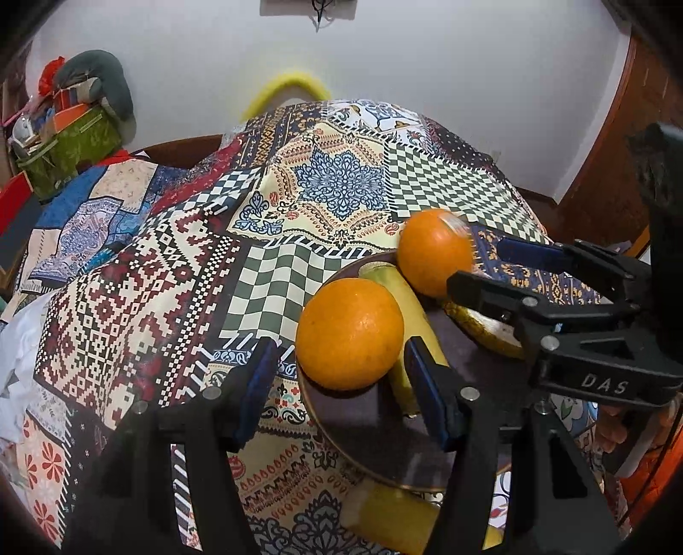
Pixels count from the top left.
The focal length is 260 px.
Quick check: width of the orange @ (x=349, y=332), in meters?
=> About 0.056 meters.
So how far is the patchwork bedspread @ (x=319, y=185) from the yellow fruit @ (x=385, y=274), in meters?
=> About 0.171 meters.
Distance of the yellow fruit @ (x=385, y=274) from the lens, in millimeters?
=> About 188 millimeters.
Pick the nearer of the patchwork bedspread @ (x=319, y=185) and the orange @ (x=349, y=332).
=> The orange.
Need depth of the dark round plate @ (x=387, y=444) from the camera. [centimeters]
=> About 12.1 centimeters.
